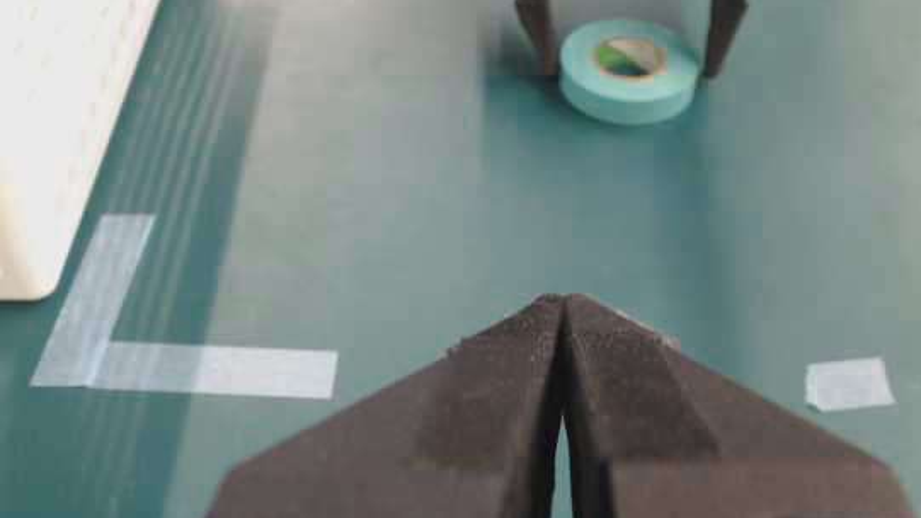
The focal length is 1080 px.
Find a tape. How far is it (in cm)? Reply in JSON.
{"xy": [630, 72], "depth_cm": 42.8}
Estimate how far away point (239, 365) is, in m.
0.329
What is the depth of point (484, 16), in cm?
46.2
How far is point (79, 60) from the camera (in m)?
0.353
